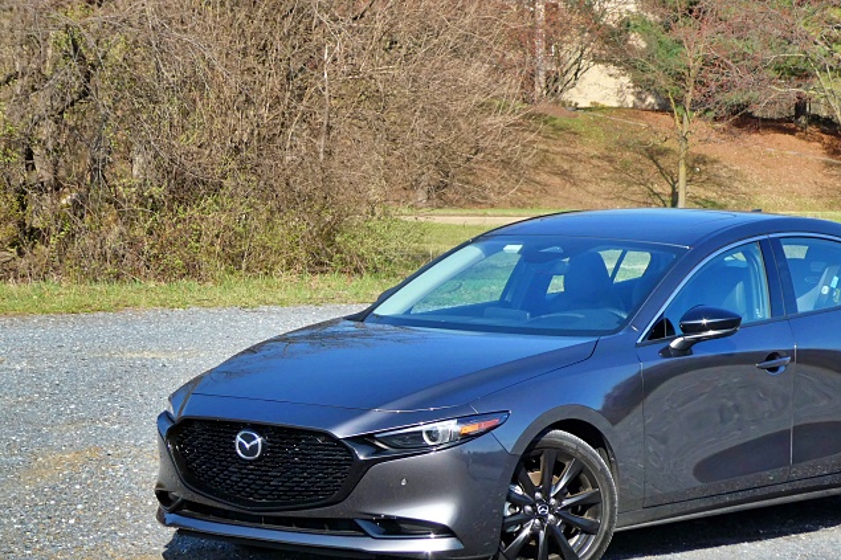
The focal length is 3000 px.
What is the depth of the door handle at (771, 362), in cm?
1314.3
